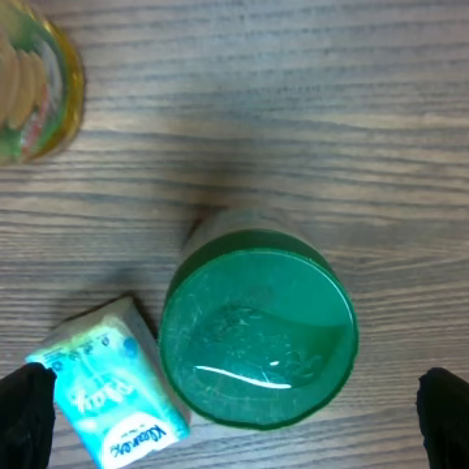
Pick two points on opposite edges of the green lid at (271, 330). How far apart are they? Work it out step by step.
Physical size ~ 6.1 cm
Edge pixels: (163, 317), (357, 341)
Size in the image = sqrt((357 - 163)**2 + (341 - 317)**2) = 195 px
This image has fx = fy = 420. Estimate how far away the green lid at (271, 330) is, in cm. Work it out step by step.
Depth = focal length * physical size / size in the image = 420 * 6.1 / 195 = 13.1 cm
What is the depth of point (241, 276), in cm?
12.5
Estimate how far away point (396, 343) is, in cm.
23.3
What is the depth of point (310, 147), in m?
0.207
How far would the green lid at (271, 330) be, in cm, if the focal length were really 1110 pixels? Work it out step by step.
Depth = focal length * physical size / size in the image = 1110 * 6.1 / 195 = 34.7 cm
